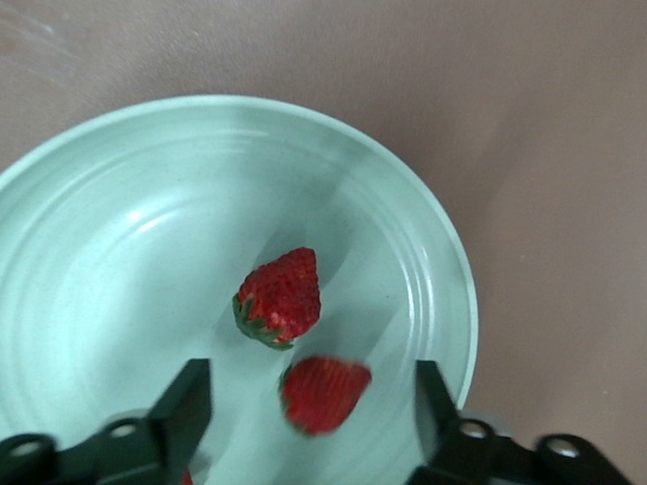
- Please check if the blurred strawberry's width goes beyond 0.8 inches. Return a boolean.
- true
- What's the distance between the plate at pixel x=100, y=212 and the blurred strawberry at pixel x=324, y=392, in inches?
- 4.4 inches
